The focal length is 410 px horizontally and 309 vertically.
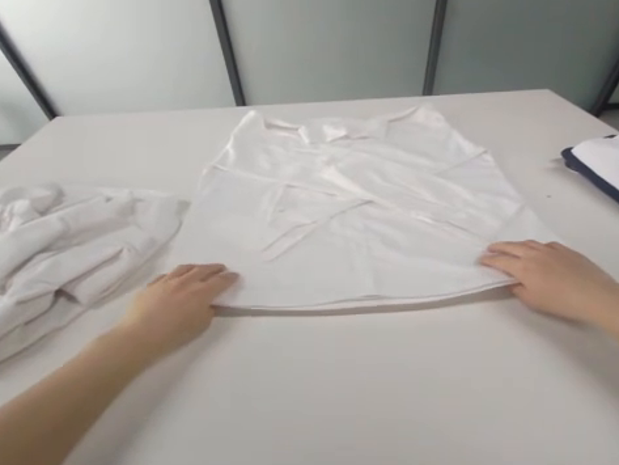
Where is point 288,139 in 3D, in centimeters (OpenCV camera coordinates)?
(-4.2, -24.5, 78.1)

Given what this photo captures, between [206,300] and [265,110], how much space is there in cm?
61.9

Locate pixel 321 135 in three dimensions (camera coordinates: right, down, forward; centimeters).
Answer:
(2.5, -25.9, 78.2)

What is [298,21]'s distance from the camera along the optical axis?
5.550ft

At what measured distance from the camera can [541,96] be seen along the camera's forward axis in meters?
0.842

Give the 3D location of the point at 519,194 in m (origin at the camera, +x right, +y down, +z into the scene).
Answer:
(0.320, -0.078, 0.605)

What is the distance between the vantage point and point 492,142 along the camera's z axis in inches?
28.46

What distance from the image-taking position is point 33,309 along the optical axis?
46.5 centimetres

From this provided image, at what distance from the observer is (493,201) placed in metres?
0.595

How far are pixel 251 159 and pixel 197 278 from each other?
364 millimetres

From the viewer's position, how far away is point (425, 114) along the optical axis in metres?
0.812

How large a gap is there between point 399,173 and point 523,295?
322 millimetres

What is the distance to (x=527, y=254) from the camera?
0.449 m

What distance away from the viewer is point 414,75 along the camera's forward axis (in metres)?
1.951

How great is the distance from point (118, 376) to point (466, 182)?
54.9 centimetres

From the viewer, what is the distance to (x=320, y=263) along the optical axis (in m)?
0.525
